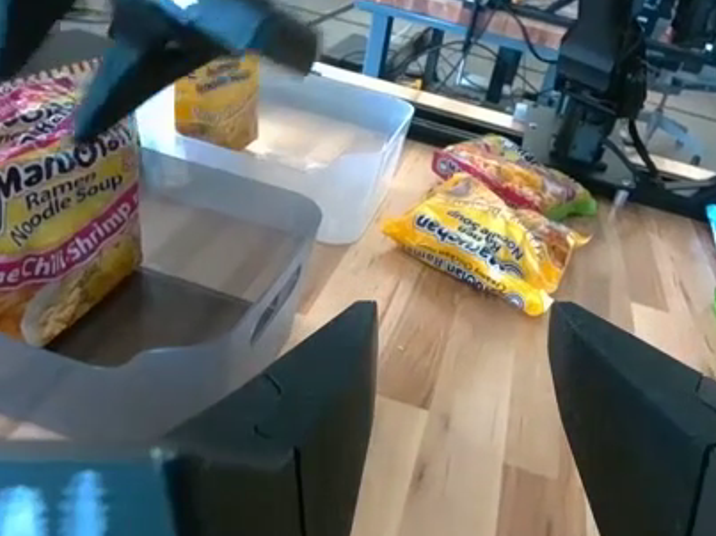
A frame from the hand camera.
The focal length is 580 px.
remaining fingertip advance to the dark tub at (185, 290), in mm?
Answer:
Still 229 mm.
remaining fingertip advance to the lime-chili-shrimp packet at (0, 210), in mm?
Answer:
Still 139 mm.
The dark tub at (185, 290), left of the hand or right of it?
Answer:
Should be left.
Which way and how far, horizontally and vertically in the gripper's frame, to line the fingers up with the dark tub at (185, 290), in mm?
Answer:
Move 158 mm left and 103 mm down.
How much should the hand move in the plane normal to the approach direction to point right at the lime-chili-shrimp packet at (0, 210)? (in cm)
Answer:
You'd move 19.3 cm left and 2.1 cm down.
